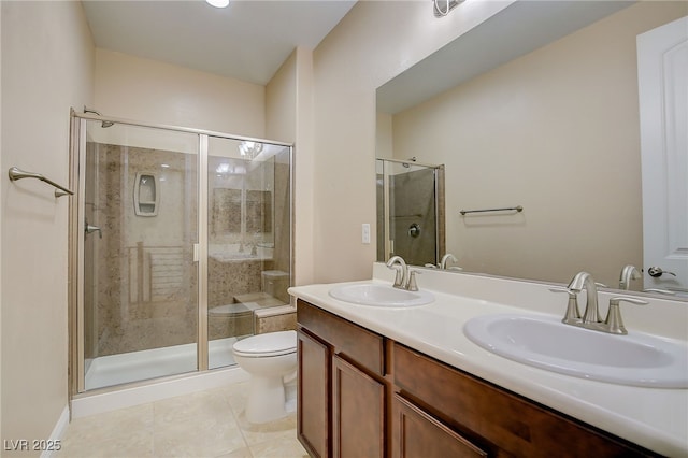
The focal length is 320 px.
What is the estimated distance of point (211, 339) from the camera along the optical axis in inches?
100

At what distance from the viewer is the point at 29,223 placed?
4.23ft

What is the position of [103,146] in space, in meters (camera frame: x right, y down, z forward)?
(-1.74, -0.60, 2.32)

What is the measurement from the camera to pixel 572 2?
106cm

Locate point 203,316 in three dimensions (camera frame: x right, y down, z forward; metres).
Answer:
(-1.08, 0.67, 2.45)

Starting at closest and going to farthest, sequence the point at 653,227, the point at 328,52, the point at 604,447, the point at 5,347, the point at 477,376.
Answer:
1. the point at 604,447
2. the point at 477,376
3. the point at 653,227
4. the point at 5,347
5. the point at 328,52

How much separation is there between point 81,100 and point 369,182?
2009 mm

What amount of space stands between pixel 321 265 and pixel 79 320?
1595mm

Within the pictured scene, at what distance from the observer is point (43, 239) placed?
4.75 feet

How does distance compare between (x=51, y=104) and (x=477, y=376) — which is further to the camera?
(x=51, y=104)

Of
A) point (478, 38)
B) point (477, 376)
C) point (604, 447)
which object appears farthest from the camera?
point (478, 38)

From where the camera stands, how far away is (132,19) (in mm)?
2260

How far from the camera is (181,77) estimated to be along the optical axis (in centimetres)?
295

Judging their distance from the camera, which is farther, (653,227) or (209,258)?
(209,258)

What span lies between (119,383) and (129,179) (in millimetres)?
1481

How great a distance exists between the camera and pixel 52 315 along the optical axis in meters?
1.57

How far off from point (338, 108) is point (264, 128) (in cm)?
131

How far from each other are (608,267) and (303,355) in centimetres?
124

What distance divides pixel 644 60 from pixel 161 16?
269 centimetres

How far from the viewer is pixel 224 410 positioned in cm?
201

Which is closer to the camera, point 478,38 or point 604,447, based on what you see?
point 604,447

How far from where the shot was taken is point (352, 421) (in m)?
1.14

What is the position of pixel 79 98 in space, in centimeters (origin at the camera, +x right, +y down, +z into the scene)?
(-173, -85, 209)
